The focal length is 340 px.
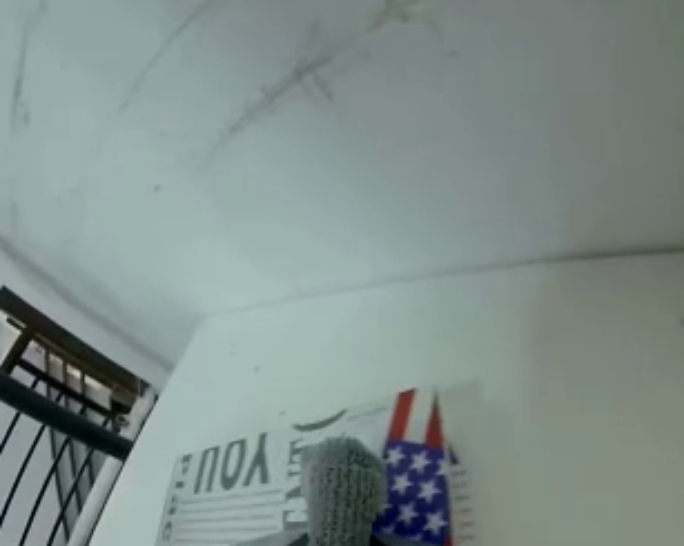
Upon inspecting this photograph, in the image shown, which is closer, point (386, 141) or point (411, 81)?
point (411, 81)

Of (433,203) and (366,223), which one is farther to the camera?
(366,223)

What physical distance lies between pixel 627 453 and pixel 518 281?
10.3 cm

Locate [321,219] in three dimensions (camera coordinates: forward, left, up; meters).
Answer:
(0.217, 0.012, 0.034)

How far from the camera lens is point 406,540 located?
7.5 centimetres

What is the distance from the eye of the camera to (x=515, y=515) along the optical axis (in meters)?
0.093

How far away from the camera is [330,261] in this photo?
0.243 metres

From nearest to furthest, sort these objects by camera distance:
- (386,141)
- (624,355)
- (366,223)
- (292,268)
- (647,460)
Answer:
(647,460) → (624,355) → (386,141) → (366,223) → (292,268)

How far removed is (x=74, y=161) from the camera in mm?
256

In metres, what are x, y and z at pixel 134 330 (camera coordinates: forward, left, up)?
(0.591, 0.402, -0.094)

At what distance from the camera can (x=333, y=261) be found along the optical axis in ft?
0.794

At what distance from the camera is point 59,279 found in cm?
53.1

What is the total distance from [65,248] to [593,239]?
570mm

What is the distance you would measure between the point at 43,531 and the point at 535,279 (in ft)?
11.887

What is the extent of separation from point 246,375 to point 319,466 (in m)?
0.197

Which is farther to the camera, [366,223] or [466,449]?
[366,223]

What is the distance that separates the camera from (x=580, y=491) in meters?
0.087

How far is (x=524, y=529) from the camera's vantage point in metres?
0.087

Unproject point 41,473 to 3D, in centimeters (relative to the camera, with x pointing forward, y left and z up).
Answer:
(197.2, 265.6, -153.3)

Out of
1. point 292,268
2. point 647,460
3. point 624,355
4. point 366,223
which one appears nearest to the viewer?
point 647,460

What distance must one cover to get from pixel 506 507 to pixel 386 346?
0.111 meters

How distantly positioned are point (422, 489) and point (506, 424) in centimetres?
5.5

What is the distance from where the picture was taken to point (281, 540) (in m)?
0.074
